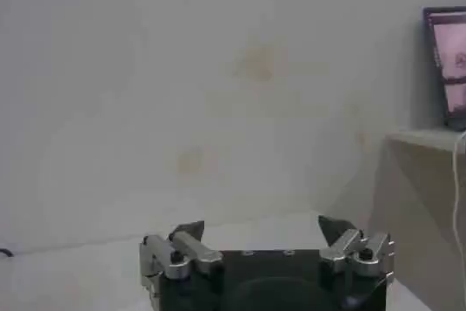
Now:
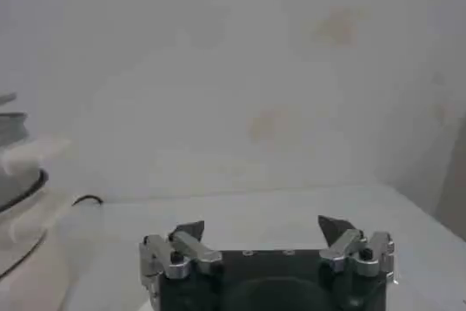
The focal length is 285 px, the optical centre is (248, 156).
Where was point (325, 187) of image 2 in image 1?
[259, 219]
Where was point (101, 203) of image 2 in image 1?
[10, 256]
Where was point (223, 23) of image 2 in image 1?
[142, 60]
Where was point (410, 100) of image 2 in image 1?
[332, 130]
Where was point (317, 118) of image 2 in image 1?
[245, 150]
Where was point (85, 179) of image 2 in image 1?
out of view
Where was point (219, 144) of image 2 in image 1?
[145, 182]
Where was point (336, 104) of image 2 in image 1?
[262, 137]
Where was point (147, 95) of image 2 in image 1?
[63, 134]
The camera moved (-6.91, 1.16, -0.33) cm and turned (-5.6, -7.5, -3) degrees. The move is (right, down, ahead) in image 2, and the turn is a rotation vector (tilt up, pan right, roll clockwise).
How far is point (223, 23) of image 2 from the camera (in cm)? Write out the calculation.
Same point in image 1: (142, 60)
Lens distortion: small
With the camera's turn undone = (142, 60) rotated by (5.6, 7.5, 3) degrees = (185, 28)
Parallax in x = 185 - 223 = -38 px
Pixels from centre = 185 - 248 = -63 px
Depth = (focal length · move right - pixels from centre · move ahead) / parallax = (285 · (-6.91) - (-63) · (-0.33)) / (-38) = (-1969.35 - 20.79) / (-38) = -1990.14 / (-38) = 52.4 cm
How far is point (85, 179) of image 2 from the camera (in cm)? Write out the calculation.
Same point in image 1: out of view, so can't triangulate
Depth ≈ 59.8 cm
